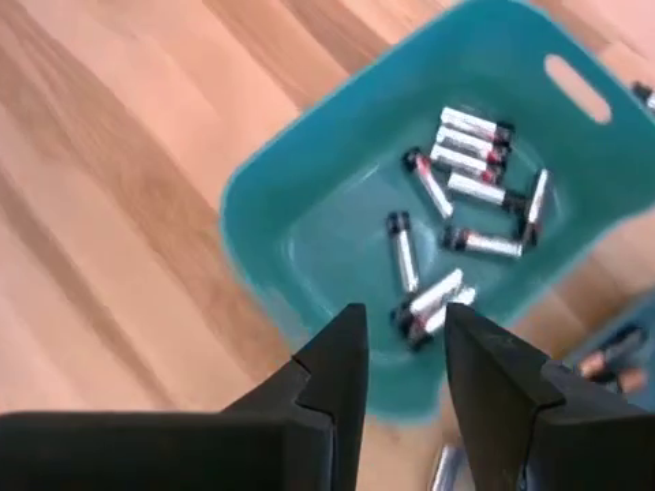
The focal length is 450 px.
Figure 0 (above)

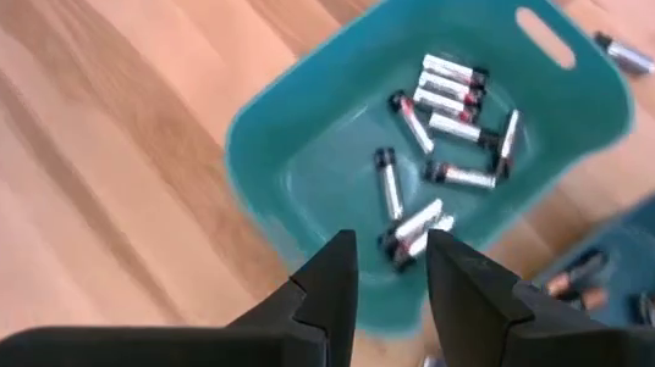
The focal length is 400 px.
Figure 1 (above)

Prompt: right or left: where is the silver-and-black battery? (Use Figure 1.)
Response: right

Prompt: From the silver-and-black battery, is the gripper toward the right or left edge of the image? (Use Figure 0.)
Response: left

